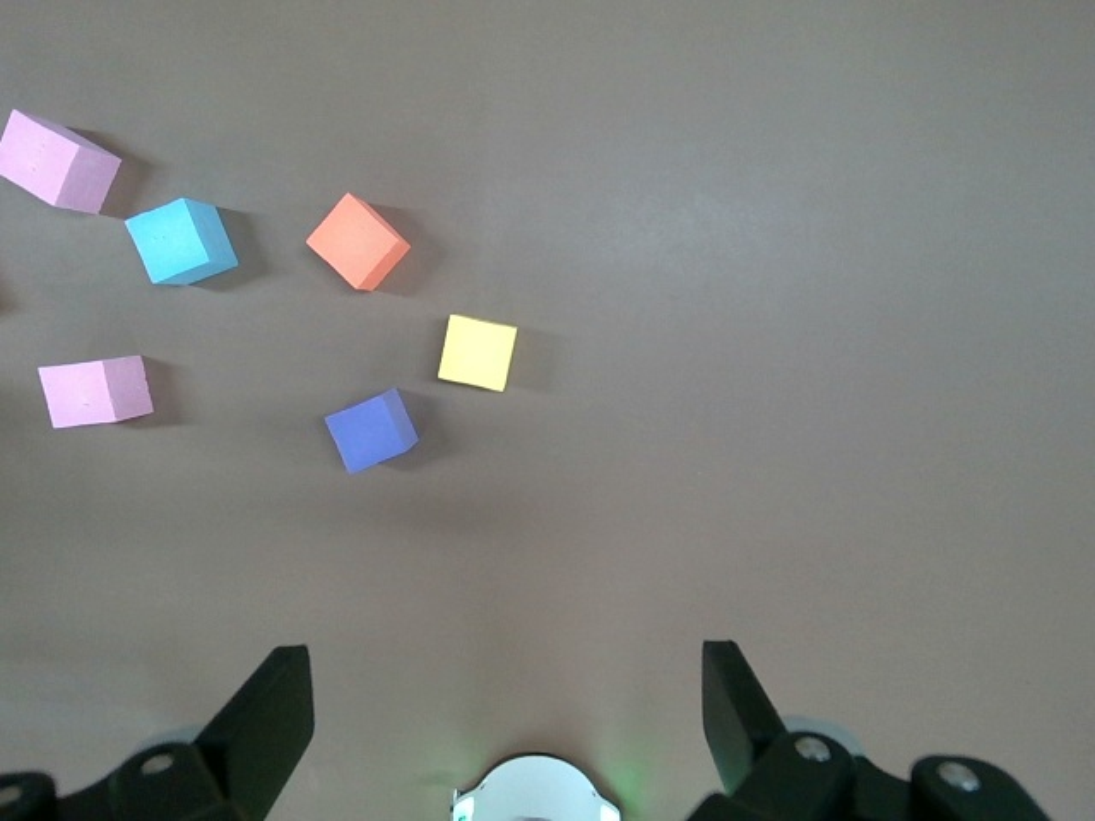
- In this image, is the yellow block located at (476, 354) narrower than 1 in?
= No.
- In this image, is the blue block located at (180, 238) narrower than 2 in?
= No.
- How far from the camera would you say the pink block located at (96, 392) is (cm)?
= 61.6
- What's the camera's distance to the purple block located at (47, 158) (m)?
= 0.587
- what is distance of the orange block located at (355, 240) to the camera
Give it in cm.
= 59.8
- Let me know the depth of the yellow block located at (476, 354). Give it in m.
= 0.611
